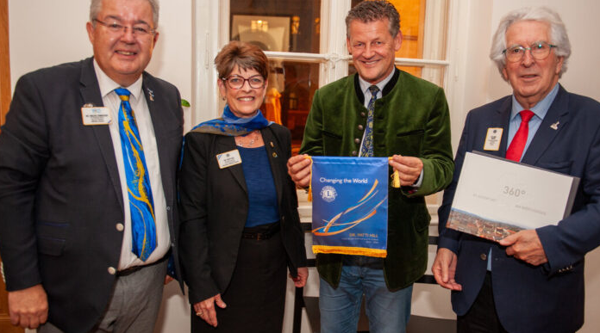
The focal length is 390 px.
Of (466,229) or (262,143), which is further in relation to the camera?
(262,143)

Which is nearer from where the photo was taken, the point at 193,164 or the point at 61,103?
the point at 61,103

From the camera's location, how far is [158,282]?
169 centimetres

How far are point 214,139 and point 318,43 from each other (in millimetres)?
1536

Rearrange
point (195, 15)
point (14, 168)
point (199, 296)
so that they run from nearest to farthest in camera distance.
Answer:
point (14, 168)
point (199, 296)
point (195, 15)

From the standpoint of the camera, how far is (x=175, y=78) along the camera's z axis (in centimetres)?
249

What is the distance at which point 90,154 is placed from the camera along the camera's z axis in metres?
1.43

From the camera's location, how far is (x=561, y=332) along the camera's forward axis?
4.72 feet

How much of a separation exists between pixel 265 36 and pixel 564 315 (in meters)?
2.41

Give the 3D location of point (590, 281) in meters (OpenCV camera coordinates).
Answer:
(2.26, 0.90, 2.98)

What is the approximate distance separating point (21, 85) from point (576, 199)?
6.63 feet

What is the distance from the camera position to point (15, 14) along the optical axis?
2.27m

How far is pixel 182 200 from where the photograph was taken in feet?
5.59

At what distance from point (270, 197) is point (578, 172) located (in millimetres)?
1194

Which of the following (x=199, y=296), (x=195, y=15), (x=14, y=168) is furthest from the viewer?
(x=195, y=15)

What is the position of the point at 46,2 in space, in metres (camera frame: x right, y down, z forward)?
(-1.44, -0.93, 2.30)

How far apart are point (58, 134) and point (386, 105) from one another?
1265 mm

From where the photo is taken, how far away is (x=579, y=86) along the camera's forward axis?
2819 millimetres

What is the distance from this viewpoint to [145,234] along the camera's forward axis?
1525mm

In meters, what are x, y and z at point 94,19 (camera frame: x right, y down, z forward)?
(-0.76, -0.55, 1.50)

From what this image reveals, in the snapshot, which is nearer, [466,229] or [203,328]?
[466,229]

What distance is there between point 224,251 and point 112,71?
2.76ft

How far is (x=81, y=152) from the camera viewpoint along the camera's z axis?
1.42 m
